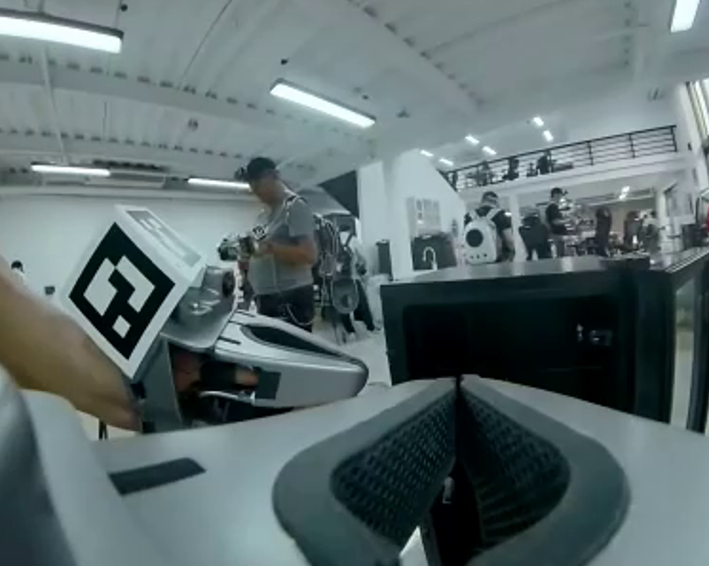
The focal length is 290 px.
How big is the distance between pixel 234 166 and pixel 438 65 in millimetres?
3829

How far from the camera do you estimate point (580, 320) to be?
1.091 ft

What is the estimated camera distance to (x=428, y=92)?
270.6 centimetres

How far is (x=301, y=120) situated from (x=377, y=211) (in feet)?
6.217

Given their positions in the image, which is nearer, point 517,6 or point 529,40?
point 517,6

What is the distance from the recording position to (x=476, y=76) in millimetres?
2334

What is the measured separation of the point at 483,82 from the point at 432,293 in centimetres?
318.1

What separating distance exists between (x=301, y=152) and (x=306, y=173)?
3.085 feet

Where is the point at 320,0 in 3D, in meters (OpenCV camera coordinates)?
(-0.401, -1.863, 1.489)

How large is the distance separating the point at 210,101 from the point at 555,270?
366.5cm

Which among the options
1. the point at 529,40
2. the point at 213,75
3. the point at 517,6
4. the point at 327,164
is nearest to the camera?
the point at 517,6

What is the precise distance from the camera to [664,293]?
0.188 metres

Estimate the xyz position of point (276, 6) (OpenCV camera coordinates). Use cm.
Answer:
(-72.4, -187.1, 157.4)

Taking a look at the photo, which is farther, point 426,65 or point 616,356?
point 426,65

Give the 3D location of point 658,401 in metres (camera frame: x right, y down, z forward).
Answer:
(0.329, 0.160, 0.203)

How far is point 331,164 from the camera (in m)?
5.043

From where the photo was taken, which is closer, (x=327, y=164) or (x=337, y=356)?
(x=337, y=356)

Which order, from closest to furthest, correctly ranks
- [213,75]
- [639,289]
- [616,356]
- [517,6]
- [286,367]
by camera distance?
1. [286,367]
2. [639,289]
3. [616,356]
4. [517,6]
5. [213,75]

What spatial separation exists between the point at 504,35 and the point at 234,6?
2156mm

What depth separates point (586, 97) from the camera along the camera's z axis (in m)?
2.004

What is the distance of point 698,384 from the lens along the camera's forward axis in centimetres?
31.4

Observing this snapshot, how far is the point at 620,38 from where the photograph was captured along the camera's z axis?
4.023 feet

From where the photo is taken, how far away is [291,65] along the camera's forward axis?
7.567ft
